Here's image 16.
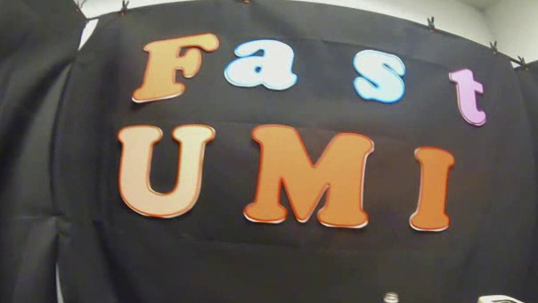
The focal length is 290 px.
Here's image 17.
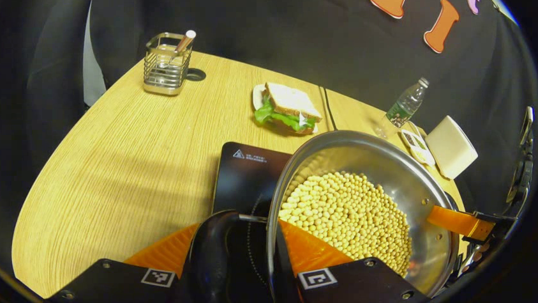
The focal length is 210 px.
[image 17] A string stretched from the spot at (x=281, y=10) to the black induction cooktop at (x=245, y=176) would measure six hundred seven millimetres.
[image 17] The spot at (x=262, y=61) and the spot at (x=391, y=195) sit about six hundred seven millimetres from each other.
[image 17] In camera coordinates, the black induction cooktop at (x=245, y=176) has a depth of two hundred thirty millimetres.
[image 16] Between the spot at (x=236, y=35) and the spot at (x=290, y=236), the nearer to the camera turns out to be the spot at (x=290, y=236).
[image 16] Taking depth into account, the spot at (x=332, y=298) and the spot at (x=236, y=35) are eight hundred ninety-three millimetres apart.
